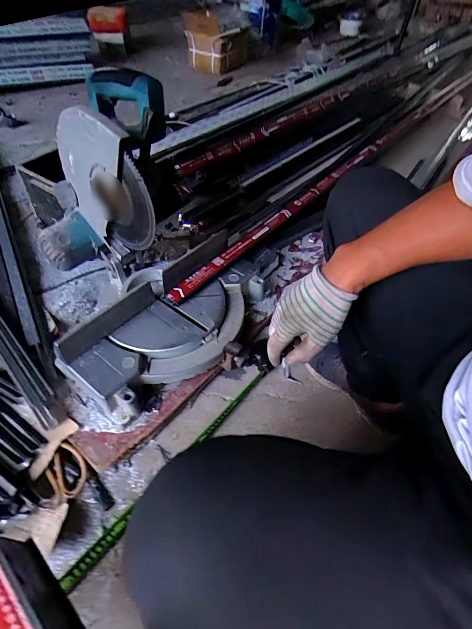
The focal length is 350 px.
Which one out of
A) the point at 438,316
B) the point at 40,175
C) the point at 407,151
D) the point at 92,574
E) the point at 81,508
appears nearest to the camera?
the point at 438,316

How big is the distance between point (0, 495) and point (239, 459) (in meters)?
0.532

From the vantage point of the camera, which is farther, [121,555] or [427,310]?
[121,555]

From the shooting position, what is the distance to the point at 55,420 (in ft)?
2.157

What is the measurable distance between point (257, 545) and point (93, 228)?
2.373 ft

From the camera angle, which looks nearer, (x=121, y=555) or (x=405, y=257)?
(x=405, y=257)

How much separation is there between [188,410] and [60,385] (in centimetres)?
27.2

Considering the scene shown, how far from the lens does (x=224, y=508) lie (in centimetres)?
21.9

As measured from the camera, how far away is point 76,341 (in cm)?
67.4

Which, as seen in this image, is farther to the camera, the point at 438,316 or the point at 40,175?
the point at 40,175

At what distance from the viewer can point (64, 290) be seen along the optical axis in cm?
89.2

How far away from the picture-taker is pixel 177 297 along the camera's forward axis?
77.8 cm

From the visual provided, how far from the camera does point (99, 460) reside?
0.632m

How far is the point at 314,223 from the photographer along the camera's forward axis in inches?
44.70

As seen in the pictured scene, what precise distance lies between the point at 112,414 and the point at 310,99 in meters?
1.472

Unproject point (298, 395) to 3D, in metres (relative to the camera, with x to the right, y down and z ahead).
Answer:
(0.138, 0.180, 0.784)

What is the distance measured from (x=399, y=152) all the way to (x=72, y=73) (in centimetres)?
202.1

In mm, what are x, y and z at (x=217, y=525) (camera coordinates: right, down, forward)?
(-11, 128, 213)

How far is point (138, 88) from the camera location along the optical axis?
57.9cm

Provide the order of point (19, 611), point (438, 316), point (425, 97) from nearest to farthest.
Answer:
1. point (19, 611)
2. point (438, 316)
3. point (425, 97)

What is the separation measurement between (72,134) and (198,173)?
0.565 m

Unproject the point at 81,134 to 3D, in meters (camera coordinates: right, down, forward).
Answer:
(-0.260, -0.303, 0.592)

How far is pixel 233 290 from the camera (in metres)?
0.851
